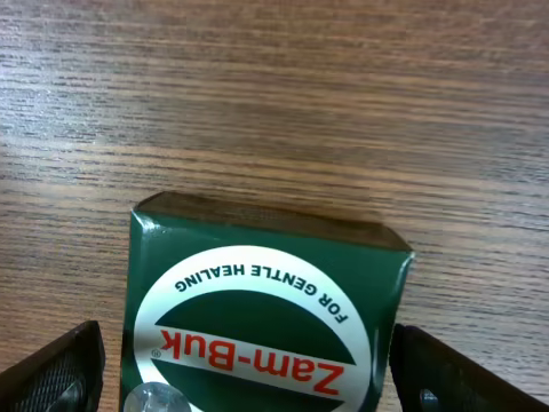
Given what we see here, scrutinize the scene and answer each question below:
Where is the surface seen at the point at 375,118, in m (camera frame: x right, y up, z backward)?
(0.027, 0.023, -0.100)

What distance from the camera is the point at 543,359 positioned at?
0.11 metres

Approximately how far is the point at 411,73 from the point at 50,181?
10.4cm

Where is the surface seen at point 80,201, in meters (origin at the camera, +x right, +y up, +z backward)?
(-0.057, 0.001, -0.106)

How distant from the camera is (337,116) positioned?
0.10 meters

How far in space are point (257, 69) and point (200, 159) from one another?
0.03 meters

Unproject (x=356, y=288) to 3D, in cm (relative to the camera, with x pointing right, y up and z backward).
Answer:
(1.7, -1.8, -8.0)

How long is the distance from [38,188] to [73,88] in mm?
31

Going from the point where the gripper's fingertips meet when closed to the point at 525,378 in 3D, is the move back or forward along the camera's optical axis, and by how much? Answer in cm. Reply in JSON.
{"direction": "forward", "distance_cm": 1.9}

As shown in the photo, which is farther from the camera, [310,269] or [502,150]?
[502,150]

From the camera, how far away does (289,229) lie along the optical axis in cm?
8.4

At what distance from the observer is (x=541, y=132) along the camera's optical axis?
100 mm

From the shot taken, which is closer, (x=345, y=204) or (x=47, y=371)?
(x=47, y=371)

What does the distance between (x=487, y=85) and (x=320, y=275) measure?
0.220 feet

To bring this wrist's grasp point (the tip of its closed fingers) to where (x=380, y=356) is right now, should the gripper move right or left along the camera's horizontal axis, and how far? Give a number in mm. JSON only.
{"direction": "right", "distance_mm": 28}

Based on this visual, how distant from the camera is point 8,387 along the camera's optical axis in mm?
58

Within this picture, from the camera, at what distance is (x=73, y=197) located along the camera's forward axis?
10.5 cm

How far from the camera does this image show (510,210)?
10.4 cm

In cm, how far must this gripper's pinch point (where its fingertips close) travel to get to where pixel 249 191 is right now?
4.0

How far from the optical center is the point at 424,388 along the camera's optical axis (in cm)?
8.0

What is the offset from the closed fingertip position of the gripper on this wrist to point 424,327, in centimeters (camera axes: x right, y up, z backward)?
(4.9, -0.1, -1.7)

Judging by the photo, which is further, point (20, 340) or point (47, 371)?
point (20, 340)

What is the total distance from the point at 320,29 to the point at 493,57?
45 mm

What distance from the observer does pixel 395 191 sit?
0.10 metres
